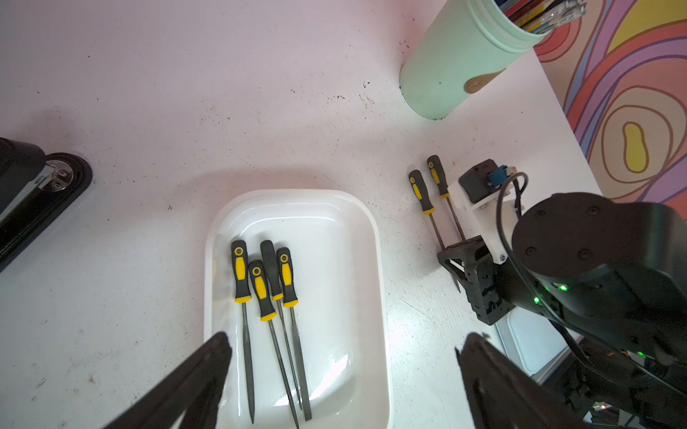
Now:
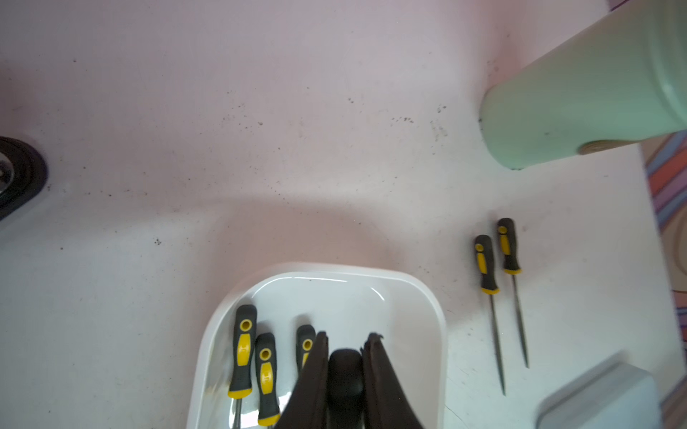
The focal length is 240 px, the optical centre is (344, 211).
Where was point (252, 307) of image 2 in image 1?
[243, 241]
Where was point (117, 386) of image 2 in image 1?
[158, 306]
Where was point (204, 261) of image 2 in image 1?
[204, 216]
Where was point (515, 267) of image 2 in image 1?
[446, 190]
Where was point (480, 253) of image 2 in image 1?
[414, 184]
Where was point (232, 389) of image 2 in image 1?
[236, 298]
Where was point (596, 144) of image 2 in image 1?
[472, 81]
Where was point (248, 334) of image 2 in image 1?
[241, 257]
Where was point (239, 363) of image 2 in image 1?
[239, 278]
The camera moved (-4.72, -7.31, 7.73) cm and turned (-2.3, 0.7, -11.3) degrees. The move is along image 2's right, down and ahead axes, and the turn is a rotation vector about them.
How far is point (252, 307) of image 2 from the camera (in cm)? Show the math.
In image 1: (243, 241)
Lens distortion: small
Without the rotation = (243, 241) rotated by (2.3, -0.7, 11.3) degrees = (237, 211)
Shift in y = 211 - 307 = -96 px
Pixels from centre = 211 - 211 = 0 px
Depth = (focal length * move down - pixels from centre * move ahead) / shift = (240 * (-7.31) - 0 * 7.73) / (-96) = (-1754.4 - 0) / (-96) = -1754.4 / (-96) = 18.3 cm
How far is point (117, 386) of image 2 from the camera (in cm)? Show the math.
In image 1: (158, 306)
Lens distortion: small, but non-square pixels can throw off triangulation
Estimated depth ~ 16.6 cm
